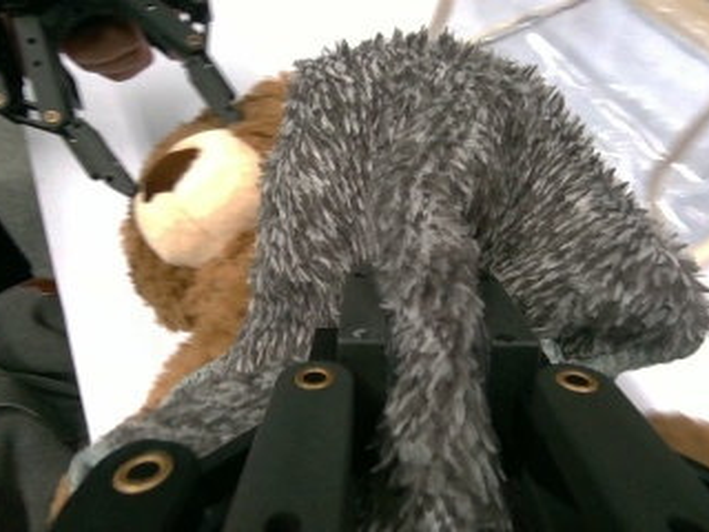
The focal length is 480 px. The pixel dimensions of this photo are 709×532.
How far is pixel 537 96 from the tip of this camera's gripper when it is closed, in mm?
59

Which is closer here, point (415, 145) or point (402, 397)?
point (402, 397)

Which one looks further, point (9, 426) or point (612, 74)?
point (612, 74)

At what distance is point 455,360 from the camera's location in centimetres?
7.3

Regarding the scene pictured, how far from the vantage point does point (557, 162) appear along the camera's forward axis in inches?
4.22

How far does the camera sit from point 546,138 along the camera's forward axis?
111mm

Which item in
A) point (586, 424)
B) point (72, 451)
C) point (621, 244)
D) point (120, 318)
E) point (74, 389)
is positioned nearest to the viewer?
point (586, 424)

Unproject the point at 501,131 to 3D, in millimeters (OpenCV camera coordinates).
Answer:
(33, -30, 105)

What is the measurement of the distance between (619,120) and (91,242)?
377mm

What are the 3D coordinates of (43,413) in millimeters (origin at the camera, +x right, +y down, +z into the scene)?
(-217, 103, 341)

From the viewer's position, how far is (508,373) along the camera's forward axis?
0.074 meters

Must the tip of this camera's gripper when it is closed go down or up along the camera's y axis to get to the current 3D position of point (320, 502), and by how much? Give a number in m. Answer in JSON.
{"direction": "down", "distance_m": 0.017}

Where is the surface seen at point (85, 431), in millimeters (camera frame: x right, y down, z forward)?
(-200, 123, 364)

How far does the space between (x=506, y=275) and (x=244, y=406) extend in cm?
6.0

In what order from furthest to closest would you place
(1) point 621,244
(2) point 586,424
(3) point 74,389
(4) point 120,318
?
(3) point 74,389
(4) point 120,318
(1) point 621,244
(2) point 586,424

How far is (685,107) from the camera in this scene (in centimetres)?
33.7

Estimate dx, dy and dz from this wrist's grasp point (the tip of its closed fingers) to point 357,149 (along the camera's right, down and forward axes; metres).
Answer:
(-0.012, -0.034, 0.002)

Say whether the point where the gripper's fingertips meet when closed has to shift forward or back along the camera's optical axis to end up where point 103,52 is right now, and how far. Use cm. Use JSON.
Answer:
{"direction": "forward", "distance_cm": 14.6}

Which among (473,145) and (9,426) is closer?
(473,145)

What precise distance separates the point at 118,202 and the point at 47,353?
0.451 feet

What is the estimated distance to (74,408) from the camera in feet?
1.256

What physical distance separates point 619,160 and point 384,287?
0.980ft

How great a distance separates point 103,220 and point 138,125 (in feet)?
0.303

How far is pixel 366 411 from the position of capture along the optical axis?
0.248ft

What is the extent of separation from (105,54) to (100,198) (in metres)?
0.120

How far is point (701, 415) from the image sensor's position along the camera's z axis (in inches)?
9.04

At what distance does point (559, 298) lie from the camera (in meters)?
0.096
